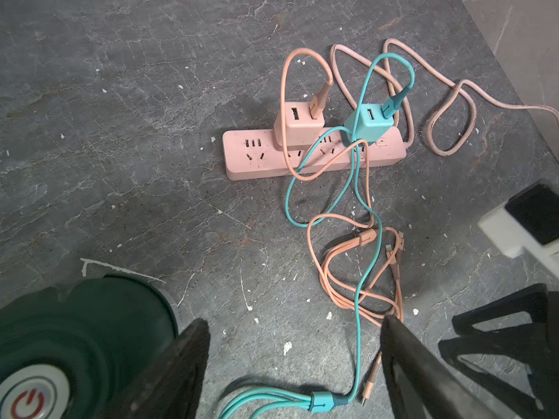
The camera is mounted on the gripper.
Looking through the camera, the table located at <105, 163> is about 9 inches away.
Along the camera's viewing axis, the dark green grinder located at <69, 327> is 4 inches out.
Measured from the camera, the spot at <235, 121> is 11 inches away.
The spot at <170, 207> appears at a camera distance of 9 inches.
The red power symbol located at <28, 400> is at a depth of 4 inches.
